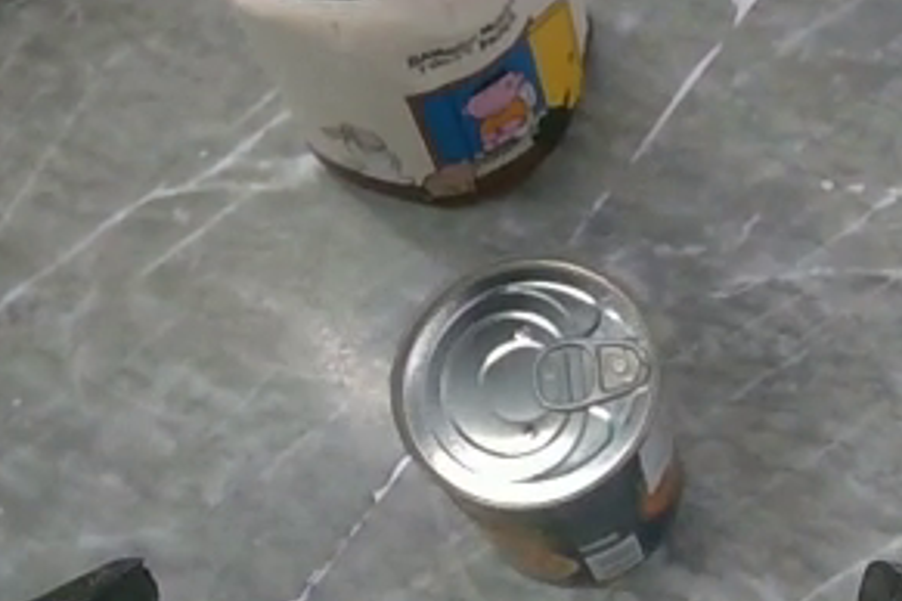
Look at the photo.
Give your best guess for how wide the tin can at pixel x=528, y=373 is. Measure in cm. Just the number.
6.9

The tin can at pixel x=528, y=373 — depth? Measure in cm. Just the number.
33.5

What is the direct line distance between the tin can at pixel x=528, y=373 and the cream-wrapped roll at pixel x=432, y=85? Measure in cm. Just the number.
12.4

